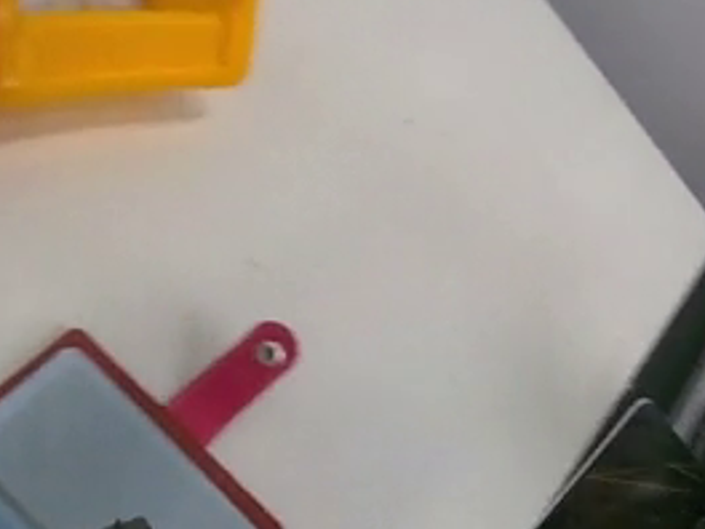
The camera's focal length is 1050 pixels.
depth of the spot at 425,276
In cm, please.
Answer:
Close to 50 cm.
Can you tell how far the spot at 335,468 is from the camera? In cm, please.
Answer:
I'd say 41 cm.
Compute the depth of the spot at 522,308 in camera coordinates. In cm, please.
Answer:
Approximately 54 cm.
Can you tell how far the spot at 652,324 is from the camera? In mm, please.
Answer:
It's about 613 mm away.
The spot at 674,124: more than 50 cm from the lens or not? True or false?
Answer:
true
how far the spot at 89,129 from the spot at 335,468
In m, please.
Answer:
Roughly 0.16 m.
